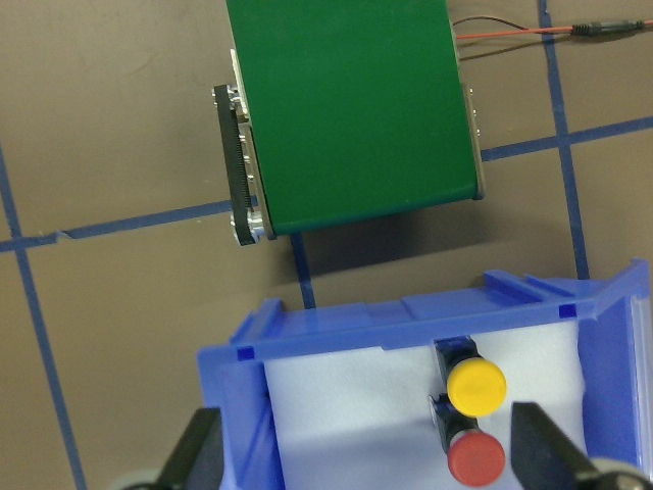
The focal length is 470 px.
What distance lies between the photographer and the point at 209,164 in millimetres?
404

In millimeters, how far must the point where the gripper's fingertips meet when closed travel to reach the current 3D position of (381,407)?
247

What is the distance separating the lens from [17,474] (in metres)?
0.426

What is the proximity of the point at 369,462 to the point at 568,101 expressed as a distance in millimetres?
345

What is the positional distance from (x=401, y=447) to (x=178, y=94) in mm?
350

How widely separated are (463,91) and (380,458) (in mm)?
297

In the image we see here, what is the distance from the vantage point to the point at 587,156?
401 mm

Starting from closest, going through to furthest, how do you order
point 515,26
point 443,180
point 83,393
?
point 443,180, point 515,26, point 83,393

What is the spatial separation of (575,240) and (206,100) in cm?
33.6

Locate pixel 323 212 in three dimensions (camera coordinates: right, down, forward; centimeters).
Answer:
(-0.3, -2.3, 33.6)

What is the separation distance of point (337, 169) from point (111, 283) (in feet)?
0.742

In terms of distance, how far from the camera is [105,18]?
0.395 meters

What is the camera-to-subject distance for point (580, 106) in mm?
398

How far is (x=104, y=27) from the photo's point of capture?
0.395 m

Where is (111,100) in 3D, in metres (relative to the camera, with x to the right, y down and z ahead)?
(-0.183, -0.122, 0.400)

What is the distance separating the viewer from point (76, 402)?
0.420 m

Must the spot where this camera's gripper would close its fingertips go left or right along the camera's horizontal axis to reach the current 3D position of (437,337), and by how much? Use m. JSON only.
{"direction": "right", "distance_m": 0.051}

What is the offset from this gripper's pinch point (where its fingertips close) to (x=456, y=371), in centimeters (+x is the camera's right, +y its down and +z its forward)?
(7.5, 2.8, 16.3)

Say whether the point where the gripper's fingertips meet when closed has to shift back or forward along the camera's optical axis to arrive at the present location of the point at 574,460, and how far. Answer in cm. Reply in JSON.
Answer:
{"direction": "back", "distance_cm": 4.9}

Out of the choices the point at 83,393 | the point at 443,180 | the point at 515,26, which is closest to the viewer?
the point at 443,180

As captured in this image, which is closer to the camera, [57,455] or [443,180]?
[443,180]

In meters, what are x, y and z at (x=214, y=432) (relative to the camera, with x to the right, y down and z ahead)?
(-0.033, 0.054, 0.137)

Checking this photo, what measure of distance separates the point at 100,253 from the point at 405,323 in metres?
0.280

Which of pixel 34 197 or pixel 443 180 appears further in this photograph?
pixel 34 197

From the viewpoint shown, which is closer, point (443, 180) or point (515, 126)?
point (443, 180)

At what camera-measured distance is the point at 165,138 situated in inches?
15.85

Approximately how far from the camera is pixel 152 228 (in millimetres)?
408
